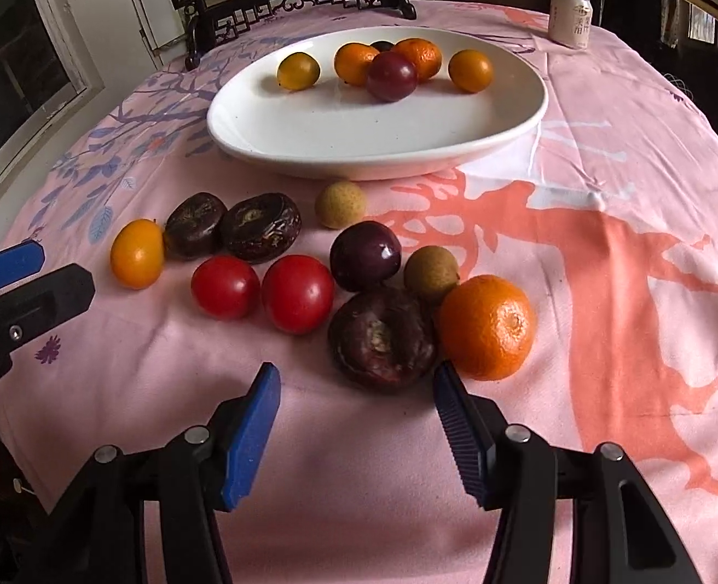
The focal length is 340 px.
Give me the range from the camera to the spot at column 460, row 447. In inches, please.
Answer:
3.4
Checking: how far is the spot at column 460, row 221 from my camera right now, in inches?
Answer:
6.6
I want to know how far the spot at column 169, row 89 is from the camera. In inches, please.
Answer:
15.2
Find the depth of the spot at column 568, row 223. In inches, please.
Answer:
6.0
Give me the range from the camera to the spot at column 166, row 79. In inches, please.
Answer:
16.6
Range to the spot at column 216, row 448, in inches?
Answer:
2.9
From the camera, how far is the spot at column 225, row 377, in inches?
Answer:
5.4
